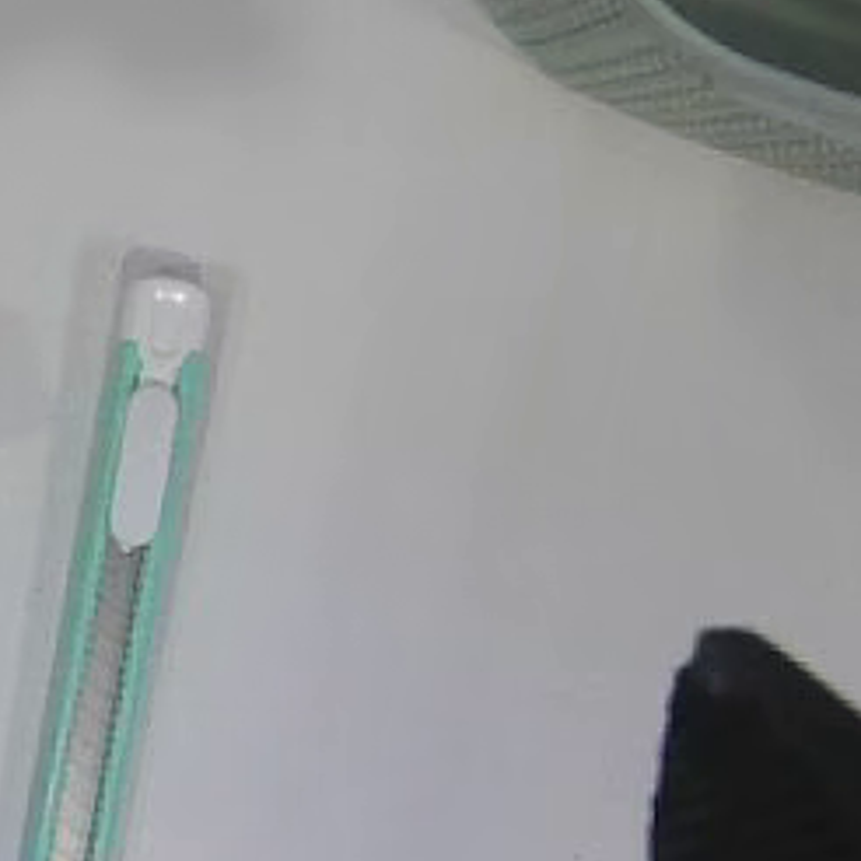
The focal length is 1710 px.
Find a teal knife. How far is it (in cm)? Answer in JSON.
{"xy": [110, 638], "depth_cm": 30.7}
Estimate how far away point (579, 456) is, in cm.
32.6
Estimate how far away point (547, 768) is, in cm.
32.3
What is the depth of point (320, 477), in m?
0.319
